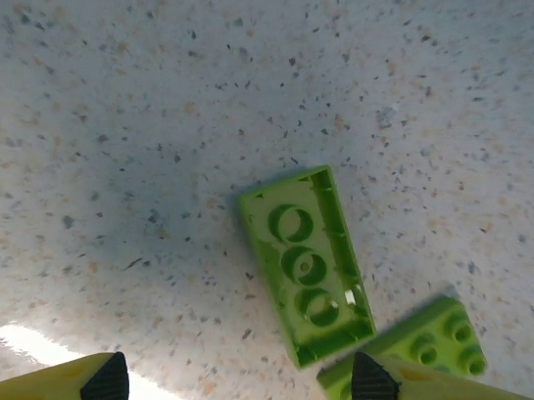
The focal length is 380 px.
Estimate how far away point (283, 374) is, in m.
0.14
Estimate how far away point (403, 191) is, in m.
0.14
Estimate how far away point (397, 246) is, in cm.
14.7
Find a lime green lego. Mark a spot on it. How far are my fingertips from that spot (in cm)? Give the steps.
Where the fingertips would meet: at (240, 374), depth ≈ 9.3 cm
Lime green lego: at (295, 224), depth ≈ 12.8 cm
Ahead = object depth − fingertip depth = 12.8 − 9.3 = 3.5 cm
Right of the fingertips ≈ 1.9 cm
Down from the fingertips ≈ -3.8 cm
Distance = √(ahead² + right² + down²) = √(3.5² + 1.9² + (-3.8)²) = 5.5 cm
